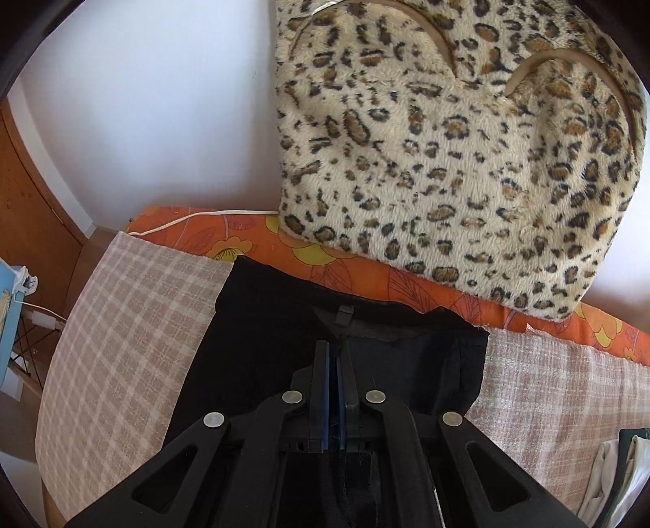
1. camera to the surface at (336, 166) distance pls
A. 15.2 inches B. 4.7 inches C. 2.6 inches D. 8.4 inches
D
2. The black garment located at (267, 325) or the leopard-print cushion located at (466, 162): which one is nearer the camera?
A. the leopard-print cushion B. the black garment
A
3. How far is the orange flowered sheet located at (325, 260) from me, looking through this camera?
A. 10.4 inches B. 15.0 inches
A
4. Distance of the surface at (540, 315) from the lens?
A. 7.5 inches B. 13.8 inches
A
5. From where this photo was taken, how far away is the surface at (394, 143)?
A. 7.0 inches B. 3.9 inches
A
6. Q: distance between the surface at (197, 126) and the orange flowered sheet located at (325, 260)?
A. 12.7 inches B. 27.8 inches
A
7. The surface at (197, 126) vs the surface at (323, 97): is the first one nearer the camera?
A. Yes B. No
B
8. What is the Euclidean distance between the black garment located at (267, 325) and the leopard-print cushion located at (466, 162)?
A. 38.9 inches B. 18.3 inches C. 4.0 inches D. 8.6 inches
D
